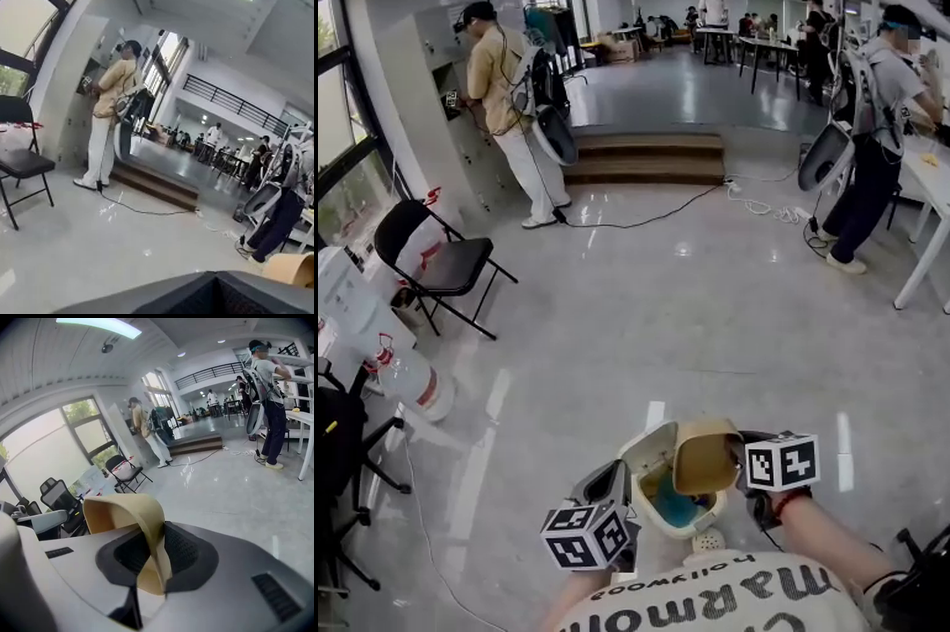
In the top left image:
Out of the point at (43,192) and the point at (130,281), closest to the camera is the point at (130,281).
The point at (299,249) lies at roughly 1.6 metres from the camera.
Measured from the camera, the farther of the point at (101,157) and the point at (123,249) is the point at (101,157).
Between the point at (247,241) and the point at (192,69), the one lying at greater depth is the point at (192,69).
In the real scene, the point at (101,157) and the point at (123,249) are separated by 1.0 metres, point to point.
